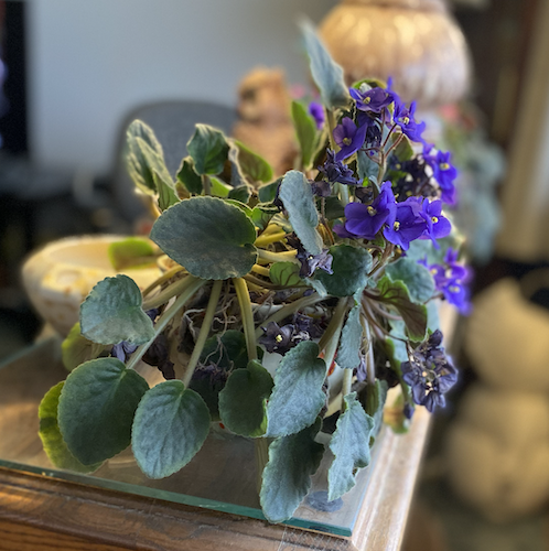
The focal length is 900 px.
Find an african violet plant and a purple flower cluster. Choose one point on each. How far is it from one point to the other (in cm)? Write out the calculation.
African violet plant: pixel (269, 299), depth: about 59.4 cm
Purple flower cluster: pixel (395, 219), depth: about 55.5 cm
Offset in the image plane: about 9.2 cm
Depth offset = 59.4 - 55.5 = 3.9 cm
Total distance = sqrt(offset in the image plane^2 + depth offset^2) = sqrt(9.2^2 + 3.9^2) = 10.0 cm
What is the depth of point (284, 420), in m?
0.53
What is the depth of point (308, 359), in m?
0.56
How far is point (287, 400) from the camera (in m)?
0.54
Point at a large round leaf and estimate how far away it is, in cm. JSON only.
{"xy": [99, 409], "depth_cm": 55.5}
